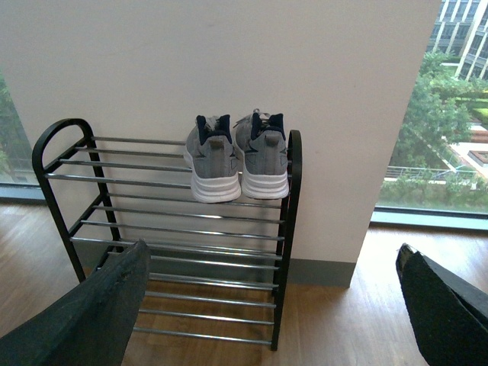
1. Is the arm lined up on the pale grey shoe at (260, 144), give or take 2 in? Return a boolean.
false
